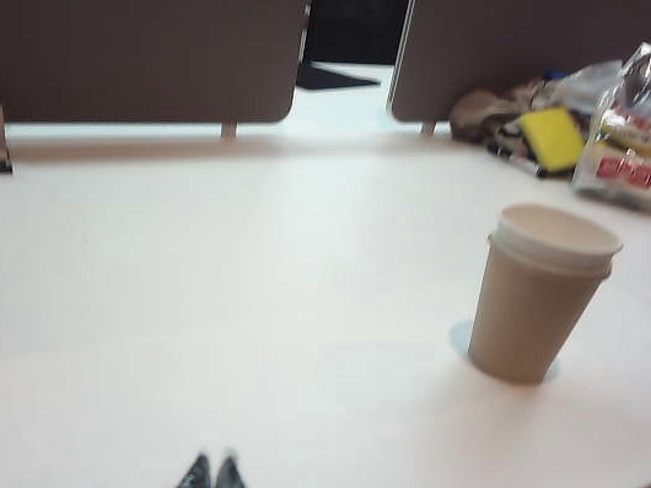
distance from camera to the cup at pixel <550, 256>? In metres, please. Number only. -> 0.336
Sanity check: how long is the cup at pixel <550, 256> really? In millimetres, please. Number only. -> 121
